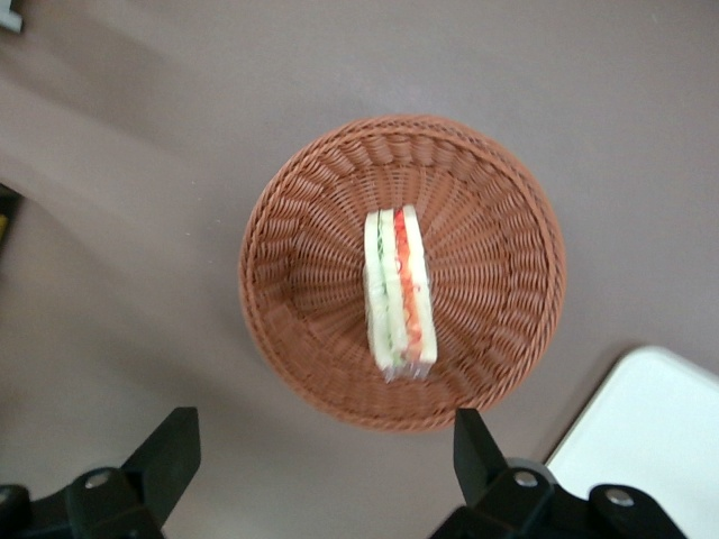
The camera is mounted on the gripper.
### Suppose the planner mirrors the frame horizontally. Which side, right or left, holds the basket at x=493, y=225?
Left

### The basket at x=493, y=225 should sit in the middle of the final image. Trimming is not allowed, only adding canvas: which side, right or left?
Right

